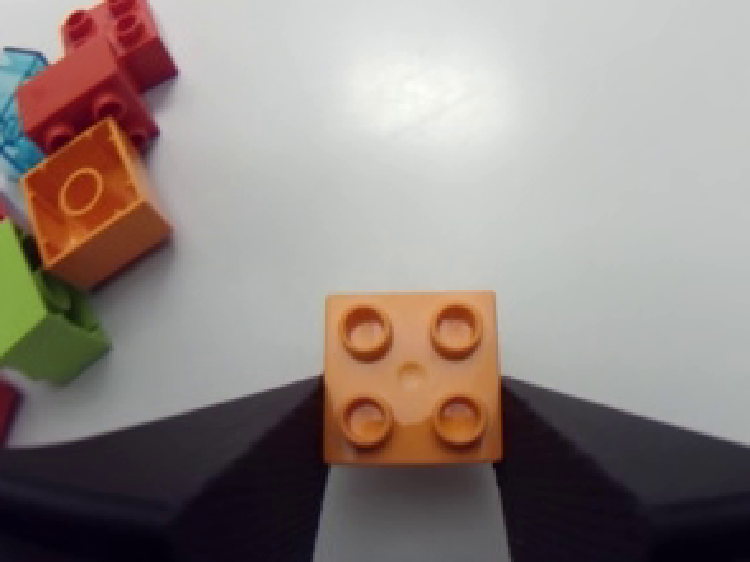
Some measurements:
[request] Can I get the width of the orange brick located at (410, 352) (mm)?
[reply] approximately 31 mm
